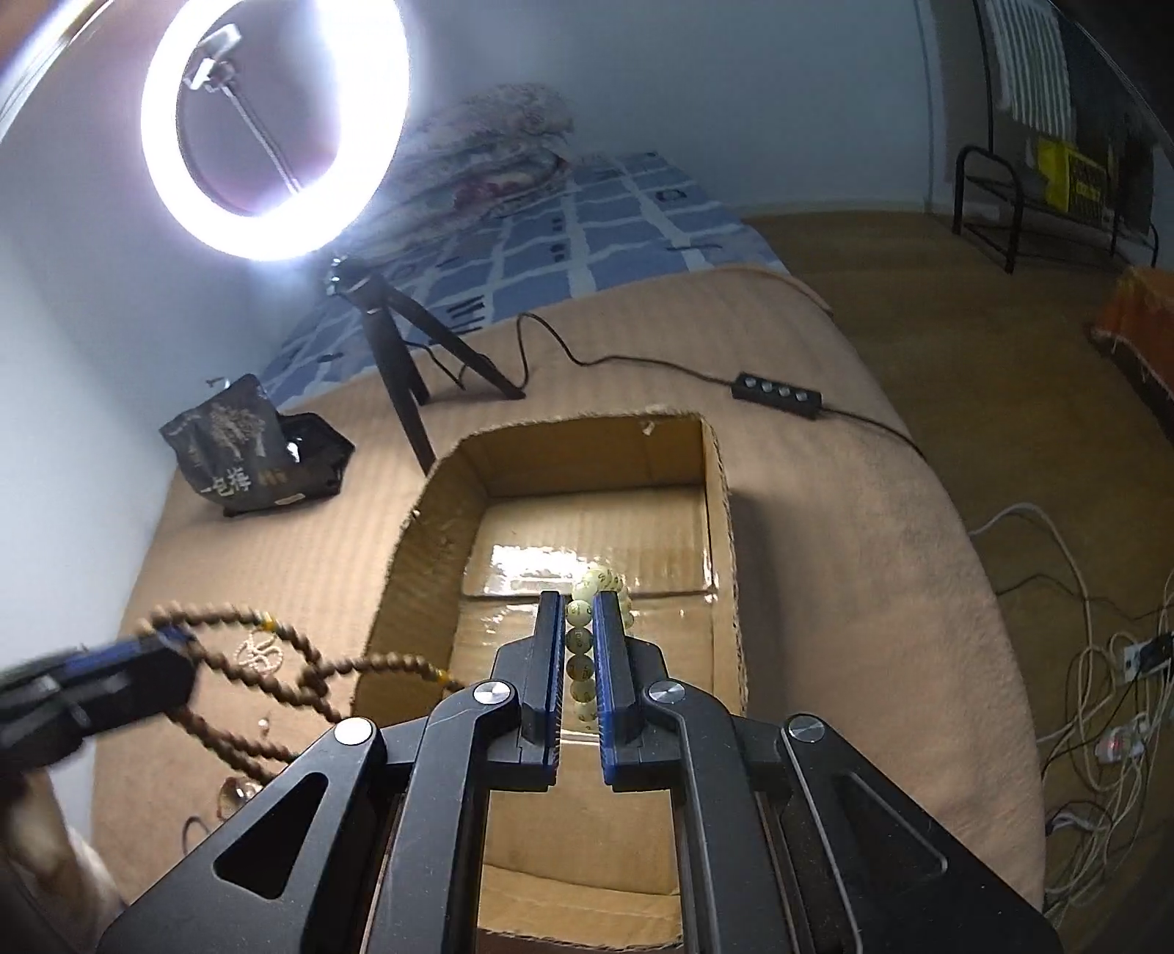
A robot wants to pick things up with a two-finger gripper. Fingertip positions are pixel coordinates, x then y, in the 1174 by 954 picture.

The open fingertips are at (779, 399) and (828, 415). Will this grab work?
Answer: No

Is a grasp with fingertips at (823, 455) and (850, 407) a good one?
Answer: No

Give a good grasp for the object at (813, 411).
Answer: [[755, 420], [792, 380]]

